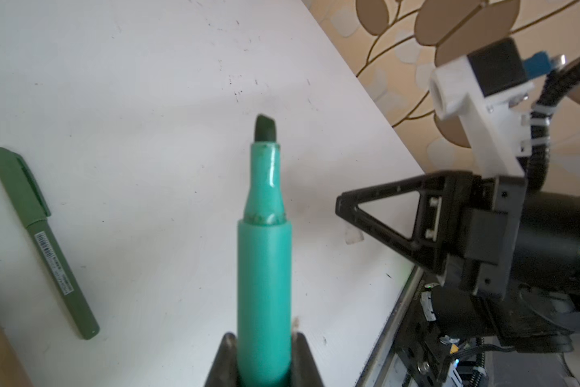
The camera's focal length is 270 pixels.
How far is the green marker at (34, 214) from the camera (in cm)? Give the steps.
Actual span ≈ 13.5 cm
Opposite edges: (1, 147), (95, 335)
Apparent span = sqrt((95 - 1)^2 + (335 - 147)^2) = 210 px
Distance = focal length * actual span / apparent span = 270 * 13.5 / 210 = 17.4 cm
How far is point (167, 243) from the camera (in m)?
0.22
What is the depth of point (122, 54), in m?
0.28
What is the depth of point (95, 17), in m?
0.28
